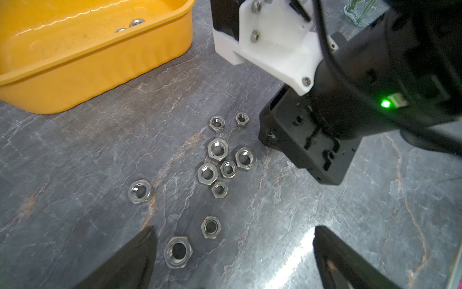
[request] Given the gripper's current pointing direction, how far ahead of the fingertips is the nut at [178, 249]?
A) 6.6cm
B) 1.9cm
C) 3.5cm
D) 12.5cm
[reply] C
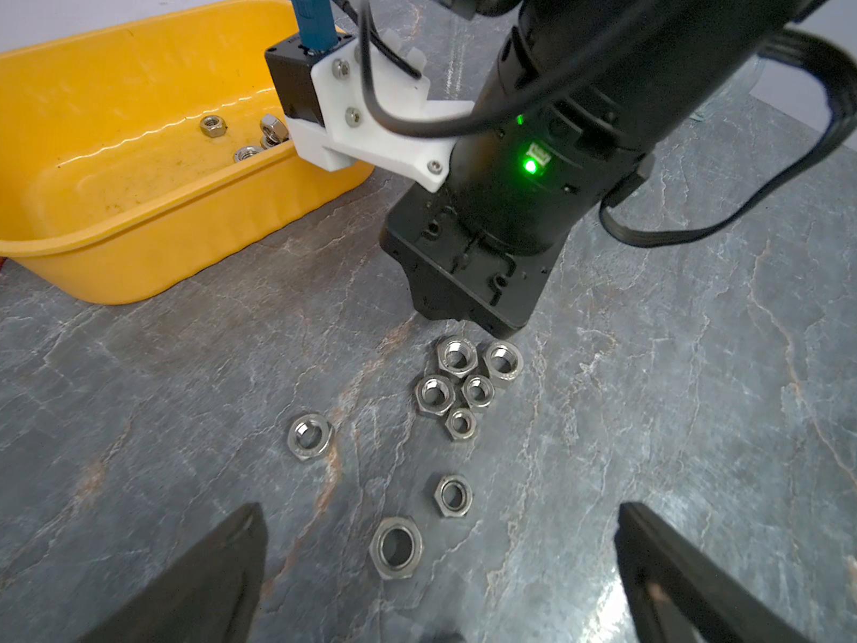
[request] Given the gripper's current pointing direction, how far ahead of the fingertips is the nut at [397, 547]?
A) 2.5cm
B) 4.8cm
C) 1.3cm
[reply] B
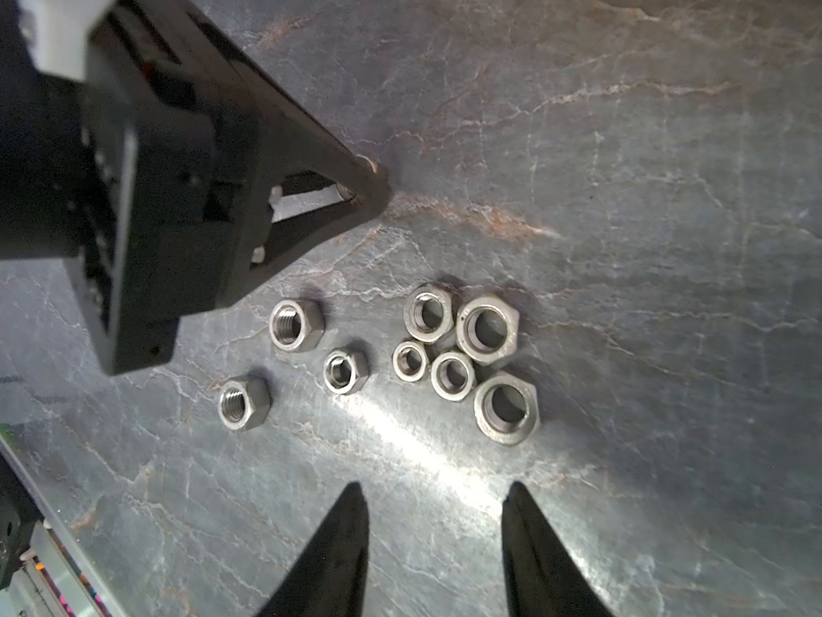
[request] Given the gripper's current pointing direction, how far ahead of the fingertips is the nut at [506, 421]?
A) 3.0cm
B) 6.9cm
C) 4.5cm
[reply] C
